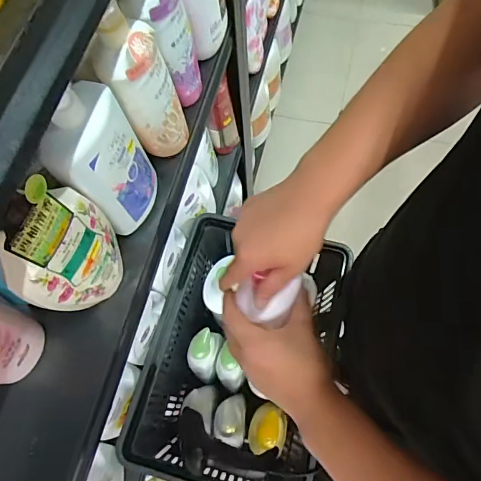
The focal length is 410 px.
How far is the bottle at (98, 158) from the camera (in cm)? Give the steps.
Edges: (54, 112), (155, 202)
True size ≈ 16.2 cm
Size in the image = √((155 − 54)² + (202 − 112)²) = 135 px
Distance from the camera = focal length × true size ÷ size in the image = 410 × 16.2 ÷ 135 = 49.2 cm
